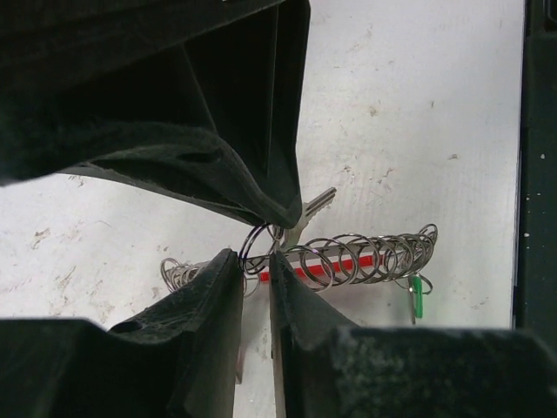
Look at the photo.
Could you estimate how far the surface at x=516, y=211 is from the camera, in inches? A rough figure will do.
9
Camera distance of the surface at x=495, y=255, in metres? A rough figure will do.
0.22
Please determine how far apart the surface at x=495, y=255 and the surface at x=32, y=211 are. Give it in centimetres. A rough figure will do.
37
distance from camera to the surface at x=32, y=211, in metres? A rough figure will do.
0.33
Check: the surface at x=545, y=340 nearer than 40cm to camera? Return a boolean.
true
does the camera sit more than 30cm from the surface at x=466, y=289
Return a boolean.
false
